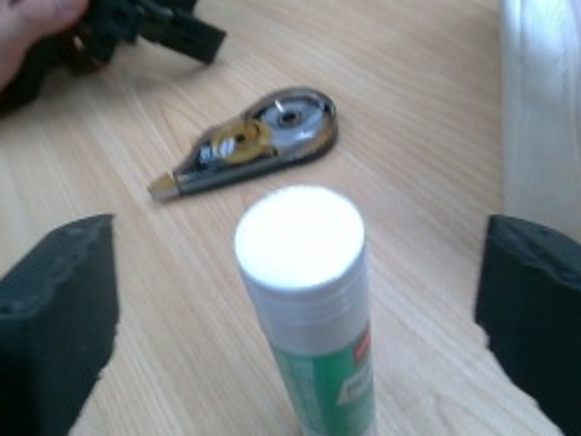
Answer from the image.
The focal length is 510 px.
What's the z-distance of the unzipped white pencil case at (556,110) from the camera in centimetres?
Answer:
14.9 cm
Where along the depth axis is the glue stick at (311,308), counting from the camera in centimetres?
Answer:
9.6 cm
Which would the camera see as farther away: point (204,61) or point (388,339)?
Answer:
Point (204,61)
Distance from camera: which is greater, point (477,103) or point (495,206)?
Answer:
Point (477,103)
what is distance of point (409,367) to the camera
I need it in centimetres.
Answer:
17.8 cm
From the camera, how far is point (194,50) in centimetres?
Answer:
31.5 cm
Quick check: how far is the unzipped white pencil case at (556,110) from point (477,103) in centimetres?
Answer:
12.1 cm
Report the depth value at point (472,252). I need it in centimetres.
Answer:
20.5 cm
